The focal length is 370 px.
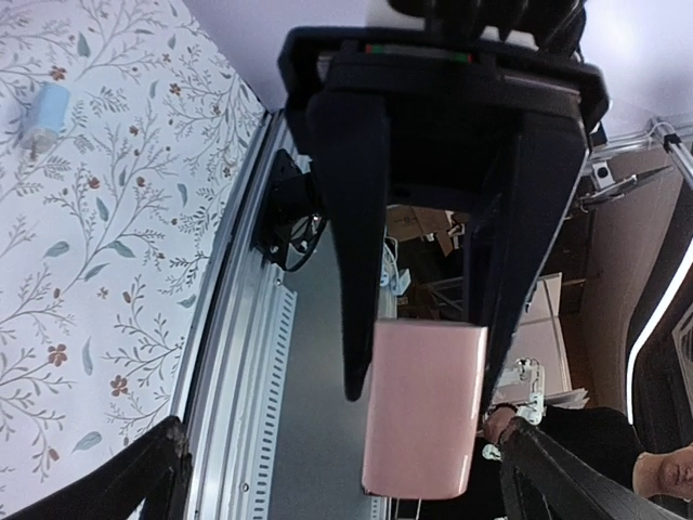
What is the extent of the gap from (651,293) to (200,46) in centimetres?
436.9

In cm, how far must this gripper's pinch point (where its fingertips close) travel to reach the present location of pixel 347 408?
57.0

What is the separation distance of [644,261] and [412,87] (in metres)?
4.33

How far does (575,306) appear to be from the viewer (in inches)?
190.97

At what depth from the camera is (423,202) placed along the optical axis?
14.0cm

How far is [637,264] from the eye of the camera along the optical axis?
125.17 inches

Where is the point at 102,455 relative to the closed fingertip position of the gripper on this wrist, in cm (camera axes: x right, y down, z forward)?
(-19.6, 11.1, 13.3)

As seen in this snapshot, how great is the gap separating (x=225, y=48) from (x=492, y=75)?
0.55m

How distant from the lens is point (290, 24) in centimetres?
50.8

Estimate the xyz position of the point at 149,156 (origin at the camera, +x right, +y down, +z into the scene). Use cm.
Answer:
(-20.4, -10.3, 34.5)

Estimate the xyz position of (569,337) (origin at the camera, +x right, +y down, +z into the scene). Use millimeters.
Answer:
(3383, 1246, 4746)

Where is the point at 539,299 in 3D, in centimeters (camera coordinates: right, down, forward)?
(209.1, 48.1, 354.2)

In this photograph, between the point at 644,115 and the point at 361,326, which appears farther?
the point at 644,115

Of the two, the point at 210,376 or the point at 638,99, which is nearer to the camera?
the point at 210,376

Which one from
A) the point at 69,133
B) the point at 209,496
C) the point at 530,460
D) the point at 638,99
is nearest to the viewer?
the point at 530,460

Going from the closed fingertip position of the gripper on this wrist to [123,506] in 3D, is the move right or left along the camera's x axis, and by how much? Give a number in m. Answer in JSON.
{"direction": "left", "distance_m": 0.048}

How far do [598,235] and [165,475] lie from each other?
203.99 inches

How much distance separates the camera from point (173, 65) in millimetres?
392

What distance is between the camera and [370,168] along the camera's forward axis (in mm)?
85

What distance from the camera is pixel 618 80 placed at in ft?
1.66

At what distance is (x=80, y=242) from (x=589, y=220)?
5.16 metres

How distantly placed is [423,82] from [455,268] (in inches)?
188.29

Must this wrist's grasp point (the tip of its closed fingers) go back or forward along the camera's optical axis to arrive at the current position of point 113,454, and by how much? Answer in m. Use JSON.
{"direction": "forward", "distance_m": 0.142}

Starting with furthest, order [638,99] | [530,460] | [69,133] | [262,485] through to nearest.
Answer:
[638,99]
[262,485]
[69,133]
[530,460]

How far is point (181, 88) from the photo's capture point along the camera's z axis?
1.321 feet

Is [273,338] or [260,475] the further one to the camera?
[273,338]

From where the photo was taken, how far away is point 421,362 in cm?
7.7
